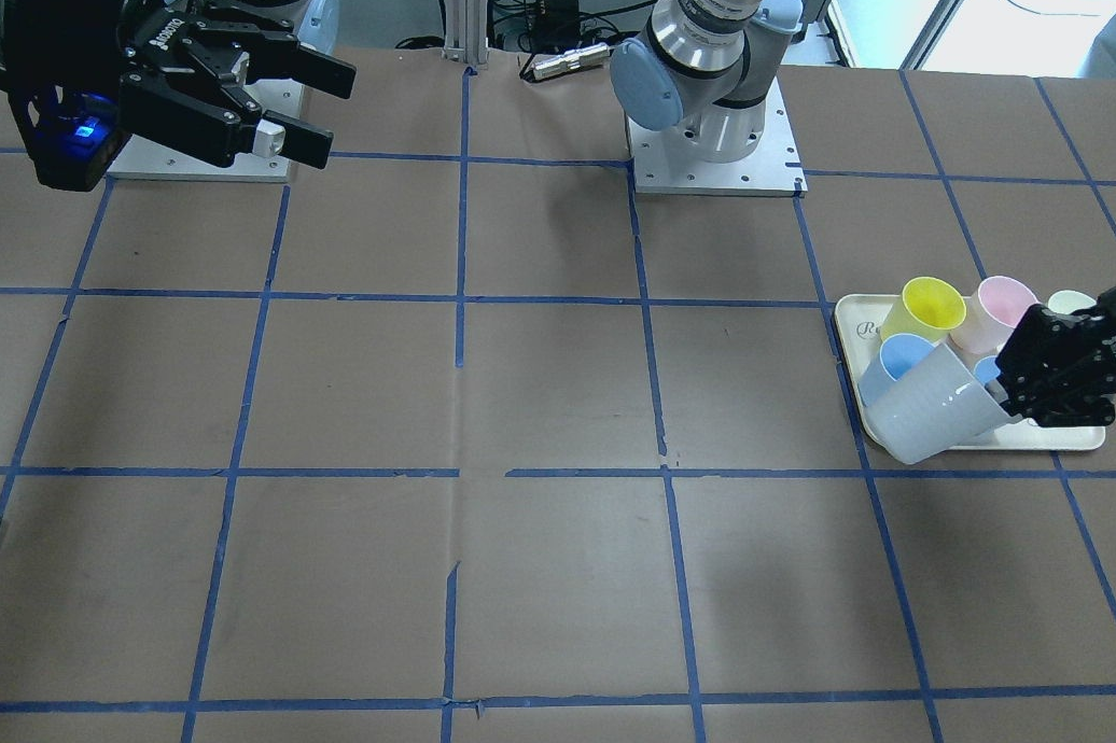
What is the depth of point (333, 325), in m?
0.942
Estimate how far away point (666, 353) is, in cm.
94.1
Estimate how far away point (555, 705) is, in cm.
73.8
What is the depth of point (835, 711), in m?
0.743
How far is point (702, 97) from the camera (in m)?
0.921
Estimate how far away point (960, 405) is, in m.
0.570
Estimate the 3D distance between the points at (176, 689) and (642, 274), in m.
0.714
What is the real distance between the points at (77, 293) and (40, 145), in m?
0.579
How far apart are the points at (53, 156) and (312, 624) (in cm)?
51.0
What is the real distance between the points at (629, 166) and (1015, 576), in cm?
70.0
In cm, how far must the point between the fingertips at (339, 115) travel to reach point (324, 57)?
5.0
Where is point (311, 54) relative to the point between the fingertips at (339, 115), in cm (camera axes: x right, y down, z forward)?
-2.2, -4.5, 1.7
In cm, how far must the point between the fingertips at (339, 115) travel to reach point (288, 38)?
6.7
